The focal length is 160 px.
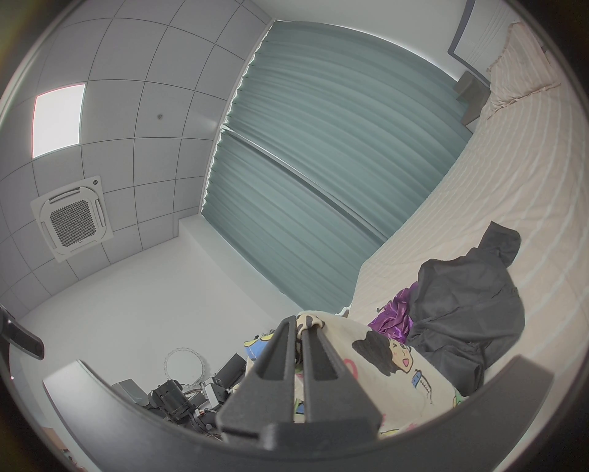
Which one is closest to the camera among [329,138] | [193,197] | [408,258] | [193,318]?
[408,258]

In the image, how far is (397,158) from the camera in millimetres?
1182

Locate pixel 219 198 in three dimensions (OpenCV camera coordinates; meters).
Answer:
(-1.201, -0.601, 2.370)

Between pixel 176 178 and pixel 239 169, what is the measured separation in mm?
956

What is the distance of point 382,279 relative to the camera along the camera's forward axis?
0.835 m

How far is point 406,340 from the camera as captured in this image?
1.025 ft

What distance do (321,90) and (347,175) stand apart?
91.7 cm

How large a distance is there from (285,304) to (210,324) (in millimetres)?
1111

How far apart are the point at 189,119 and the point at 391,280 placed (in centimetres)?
253.7

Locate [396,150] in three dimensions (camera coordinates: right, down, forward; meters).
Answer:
(0.908, -0.757, 1.161)

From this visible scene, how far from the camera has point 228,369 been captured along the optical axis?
131.6 centimetres

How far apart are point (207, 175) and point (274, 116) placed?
1472mm

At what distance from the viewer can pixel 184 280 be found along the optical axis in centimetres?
210.2

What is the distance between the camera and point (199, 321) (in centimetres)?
181.9

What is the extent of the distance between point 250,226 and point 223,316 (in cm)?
138.8

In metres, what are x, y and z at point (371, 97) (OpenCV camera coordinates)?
(0.705, -1.261, 1.068)

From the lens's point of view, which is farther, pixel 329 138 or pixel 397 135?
pixel 329 138

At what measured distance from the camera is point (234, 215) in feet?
7.668

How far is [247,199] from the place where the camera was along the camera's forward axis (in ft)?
6.923

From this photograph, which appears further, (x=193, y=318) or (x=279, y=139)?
(x=193, y=318)

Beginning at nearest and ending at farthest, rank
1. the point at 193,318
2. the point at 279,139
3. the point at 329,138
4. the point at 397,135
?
the point at 397,135 < the point at 329,138 < the point at 279,139 < the point at 193,318

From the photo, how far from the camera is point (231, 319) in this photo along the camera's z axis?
2059 millimetres

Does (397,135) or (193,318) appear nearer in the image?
(397,135)
